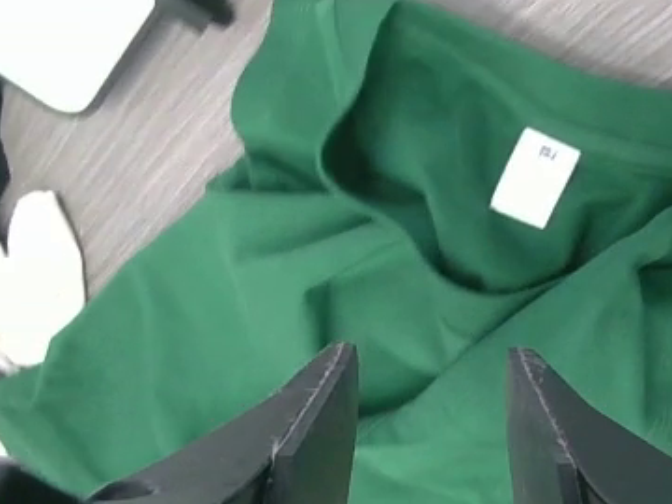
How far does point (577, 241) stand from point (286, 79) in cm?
16.2

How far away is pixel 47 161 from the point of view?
1.795 ft

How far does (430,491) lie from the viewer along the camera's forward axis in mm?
348

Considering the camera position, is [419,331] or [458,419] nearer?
[458,419]

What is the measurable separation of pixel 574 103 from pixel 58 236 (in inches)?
15.24

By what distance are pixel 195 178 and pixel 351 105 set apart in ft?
0.56

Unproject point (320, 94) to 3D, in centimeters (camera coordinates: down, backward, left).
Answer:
(-7.2, -34.2, 0.6)

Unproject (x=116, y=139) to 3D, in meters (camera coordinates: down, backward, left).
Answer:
(-0.071, -0.488, 0.137)

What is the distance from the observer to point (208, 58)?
420 mm

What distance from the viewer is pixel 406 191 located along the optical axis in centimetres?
29.3

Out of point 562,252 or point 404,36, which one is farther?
point 404,36

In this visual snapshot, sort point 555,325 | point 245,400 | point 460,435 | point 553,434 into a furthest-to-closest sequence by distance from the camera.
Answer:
point 245,400, point 460,435, point 555,325, point 553,434

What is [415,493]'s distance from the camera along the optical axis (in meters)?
0.36

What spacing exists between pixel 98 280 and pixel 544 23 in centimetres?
36.9

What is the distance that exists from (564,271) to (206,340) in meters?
0.23

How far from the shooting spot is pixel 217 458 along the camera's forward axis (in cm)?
8.7

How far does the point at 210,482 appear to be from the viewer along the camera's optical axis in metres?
0.08

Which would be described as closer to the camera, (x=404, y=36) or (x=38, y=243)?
(x=404, y=36)

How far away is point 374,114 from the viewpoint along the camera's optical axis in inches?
11.87

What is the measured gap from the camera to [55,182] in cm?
54.6

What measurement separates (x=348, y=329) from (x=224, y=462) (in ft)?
0.86

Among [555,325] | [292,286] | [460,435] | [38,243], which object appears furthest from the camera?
[38,243]

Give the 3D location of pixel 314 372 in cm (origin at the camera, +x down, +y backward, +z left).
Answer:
(2.0, -12.4, 0.3)
